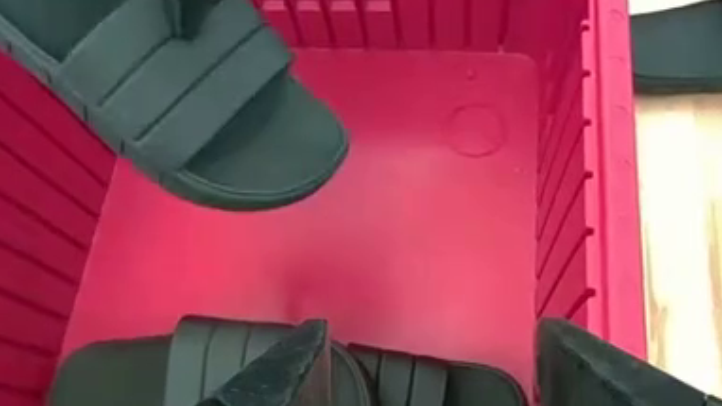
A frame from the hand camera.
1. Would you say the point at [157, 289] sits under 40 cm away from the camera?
No.
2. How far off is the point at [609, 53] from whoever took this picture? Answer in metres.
0.335 m.
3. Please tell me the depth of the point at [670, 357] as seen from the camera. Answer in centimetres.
45.1 cm.
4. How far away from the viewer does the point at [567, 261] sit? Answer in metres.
0.350 m.
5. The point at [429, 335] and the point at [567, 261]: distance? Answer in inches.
6.2 in.
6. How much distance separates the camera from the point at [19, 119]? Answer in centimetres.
45.5 cm.
